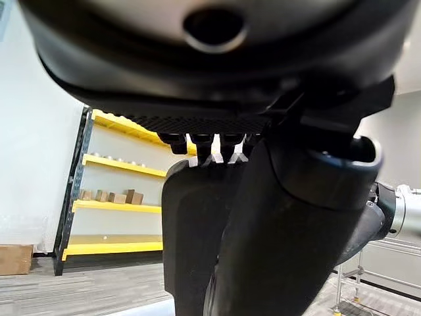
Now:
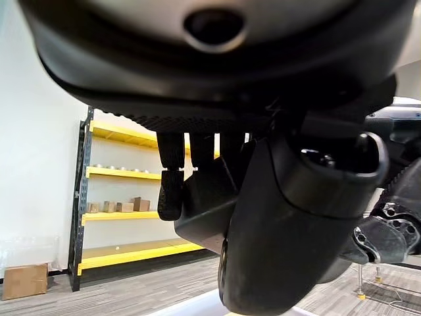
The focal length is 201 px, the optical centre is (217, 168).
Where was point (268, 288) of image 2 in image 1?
moved
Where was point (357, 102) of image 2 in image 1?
on the gripper
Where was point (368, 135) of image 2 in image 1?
on the gripper
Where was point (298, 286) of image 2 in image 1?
on the gripper
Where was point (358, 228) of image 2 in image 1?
hidden
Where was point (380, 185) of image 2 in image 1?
hidden
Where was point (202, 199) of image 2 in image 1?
moved
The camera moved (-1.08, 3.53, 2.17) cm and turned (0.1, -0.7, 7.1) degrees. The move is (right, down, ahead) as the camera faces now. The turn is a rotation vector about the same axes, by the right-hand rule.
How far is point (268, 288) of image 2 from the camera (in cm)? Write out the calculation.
In image 1: it moved, so can't triangulate
Estimated depth ≈ 8.0 cm
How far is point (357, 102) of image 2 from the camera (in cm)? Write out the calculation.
In image 1: it moves with the camera, so can't triangulate
Estimated depth ≈ 5.8 cm
